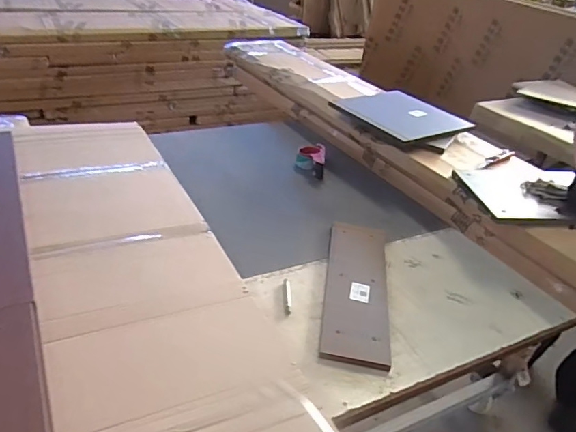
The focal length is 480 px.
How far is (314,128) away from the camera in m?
1.79

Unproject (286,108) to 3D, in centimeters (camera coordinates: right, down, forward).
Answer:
(-0.9, -41.6, 186.2)

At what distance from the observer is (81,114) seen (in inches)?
94.82

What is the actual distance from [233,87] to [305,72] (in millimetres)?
939

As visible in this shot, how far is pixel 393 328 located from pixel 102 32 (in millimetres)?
2079

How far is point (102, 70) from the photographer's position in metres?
2.40

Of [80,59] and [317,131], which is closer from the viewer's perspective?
[317,131]

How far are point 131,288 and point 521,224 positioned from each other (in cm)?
92.3

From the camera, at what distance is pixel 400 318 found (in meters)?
1.03

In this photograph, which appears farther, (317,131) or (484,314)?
(317,131)

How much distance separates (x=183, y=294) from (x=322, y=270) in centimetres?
38.0

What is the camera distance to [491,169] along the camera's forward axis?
4.525 feet

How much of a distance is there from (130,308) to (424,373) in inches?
22.08

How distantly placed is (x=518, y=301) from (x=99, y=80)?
2160mm

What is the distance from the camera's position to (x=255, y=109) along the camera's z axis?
8.863 feet

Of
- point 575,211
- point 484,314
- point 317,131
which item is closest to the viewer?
point 484,314

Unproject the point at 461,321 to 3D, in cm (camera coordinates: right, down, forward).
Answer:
(37.6, 22.9, 106.0)

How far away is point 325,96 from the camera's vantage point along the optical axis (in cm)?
167.0

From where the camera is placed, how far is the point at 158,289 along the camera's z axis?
0.85 m

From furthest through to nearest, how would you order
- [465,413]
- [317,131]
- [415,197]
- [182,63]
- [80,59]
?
[182,63]
[80,59]
[317,131]
[465,413]
[415,197]

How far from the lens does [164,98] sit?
264.2 centimetres

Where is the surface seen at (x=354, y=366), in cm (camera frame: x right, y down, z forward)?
(12.7, 29.0, 92.2)

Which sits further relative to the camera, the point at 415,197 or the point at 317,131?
the point at 317,131
